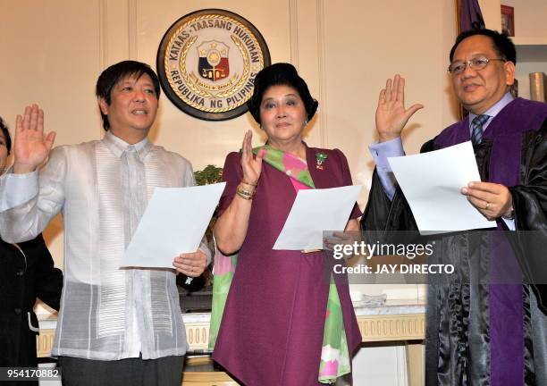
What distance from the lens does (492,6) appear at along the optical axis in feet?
12.1

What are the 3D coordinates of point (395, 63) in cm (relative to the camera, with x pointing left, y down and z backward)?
(-70, -74, -374)

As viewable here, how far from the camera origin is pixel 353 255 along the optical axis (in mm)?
2307

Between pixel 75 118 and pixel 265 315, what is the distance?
1894mm

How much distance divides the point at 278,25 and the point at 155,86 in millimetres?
1528

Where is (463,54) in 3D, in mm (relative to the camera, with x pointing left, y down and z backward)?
(-663, -485, -2281)

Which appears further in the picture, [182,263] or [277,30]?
[277,30]

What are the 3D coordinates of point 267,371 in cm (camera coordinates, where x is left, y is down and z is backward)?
(2, 58, -211)

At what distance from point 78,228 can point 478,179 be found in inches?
49.0

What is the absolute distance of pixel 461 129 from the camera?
2305 mm

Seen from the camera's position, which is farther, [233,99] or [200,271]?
[233,99]

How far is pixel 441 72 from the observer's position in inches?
148

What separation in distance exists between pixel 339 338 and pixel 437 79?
2.07 metres

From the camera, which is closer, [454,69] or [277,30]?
[454,69]

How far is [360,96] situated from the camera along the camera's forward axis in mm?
3709

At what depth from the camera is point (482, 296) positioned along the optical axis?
204 centimetres

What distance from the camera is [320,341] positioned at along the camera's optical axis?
2135 mm

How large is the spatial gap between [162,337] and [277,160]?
0.71 m

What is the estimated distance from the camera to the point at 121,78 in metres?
2.29

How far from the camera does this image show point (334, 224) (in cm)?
212

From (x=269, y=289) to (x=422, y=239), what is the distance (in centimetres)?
56
